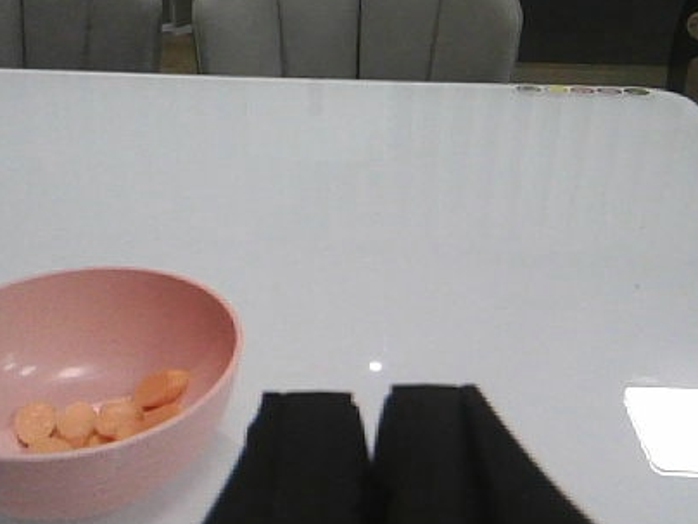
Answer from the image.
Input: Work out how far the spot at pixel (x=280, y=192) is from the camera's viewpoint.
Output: 63.7 cm.
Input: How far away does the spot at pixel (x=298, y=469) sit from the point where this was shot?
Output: 10.0 cm.
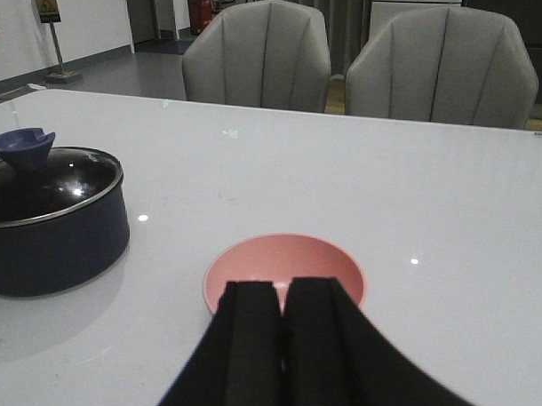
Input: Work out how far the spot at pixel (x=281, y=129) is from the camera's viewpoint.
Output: 84.2 cm.
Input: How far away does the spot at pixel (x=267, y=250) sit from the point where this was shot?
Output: 42.7 cm.
